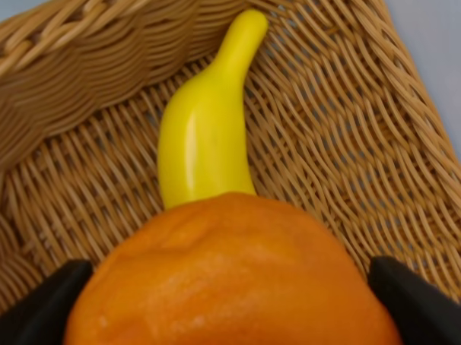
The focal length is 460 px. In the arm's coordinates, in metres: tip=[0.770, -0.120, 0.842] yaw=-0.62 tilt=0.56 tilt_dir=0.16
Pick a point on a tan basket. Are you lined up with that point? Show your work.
Tan basket: pixel (77, 75)
Spot straight below the gripper: (140, 231)
Offset right in the image ≈ -0.030 m
Offset up in the image ≈ 0.063 m
Image right, in the arm's axes = (cos(yaw), sin(yaw)) = (cos(-0.62), sin(-0.62)) = (0.814, -0.581)
Image up, in the arm's axes = (-sin(yaw), cos(yaw)) = (0.581, 0.814)
Move = offset right × image right + offset up × image up = -0.030 × (0.814, -0.581) + 0.063 × (0.581, 0.814) = (0.012, 0.069) m
Target = tip + move = (0.770, -0.120) + (0.012, 0.069) = (0.782, -0.051) m
Distance to move = √(0.012² + 0.069²) = 0.070 m
Lined up (within 0.02 m)? 0.070 ≥ 0.02, so no
